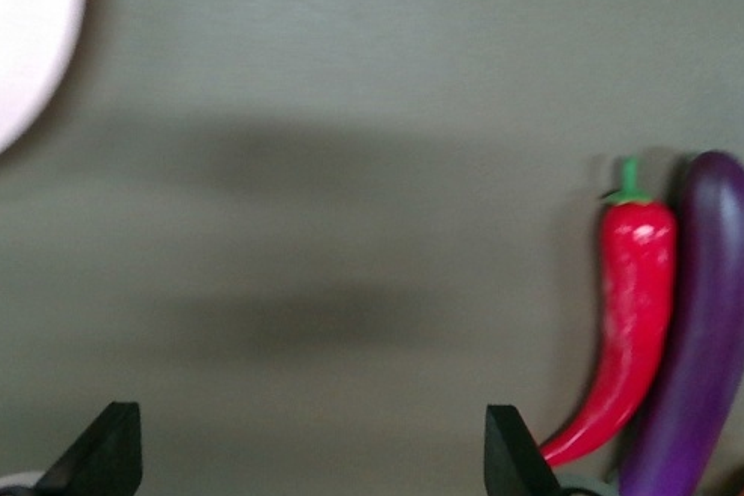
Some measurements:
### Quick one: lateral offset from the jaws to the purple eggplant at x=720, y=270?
17.9 cm to the right

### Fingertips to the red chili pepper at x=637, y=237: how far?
18.4 cm

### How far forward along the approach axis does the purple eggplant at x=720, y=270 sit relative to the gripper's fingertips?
10.4 cm

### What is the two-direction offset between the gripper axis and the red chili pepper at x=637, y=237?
14.3 cm to the right and 3.3 cm up

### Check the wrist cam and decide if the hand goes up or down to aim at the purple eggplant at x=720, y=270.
up

